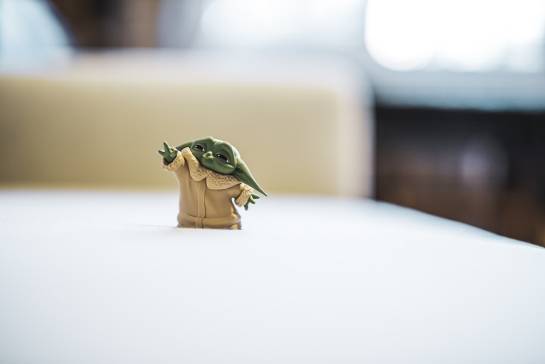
**What is the longest dimension of the textured collar?**
1.3 in.

**Grasp planning: width of the baby yoda figurine?**
2.3 in.

**How far into the scene is the baby yoda figurine, counting from the camera?**
12.9 in.

